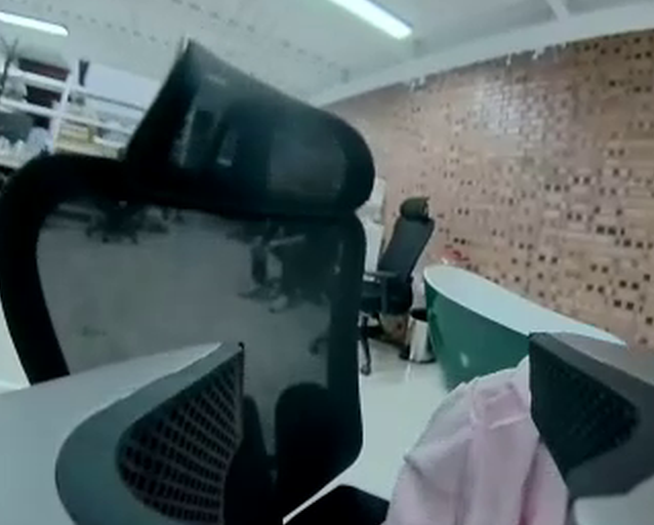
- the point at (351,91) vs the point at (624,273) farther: point at (351,91)
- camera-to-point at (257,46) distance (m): 3.52
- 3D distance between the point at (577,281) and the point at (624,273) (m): 0.29
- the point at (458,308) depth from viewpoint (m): 1.60
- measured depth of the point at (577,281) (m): 1.55
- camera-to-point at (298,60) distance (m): 3.78
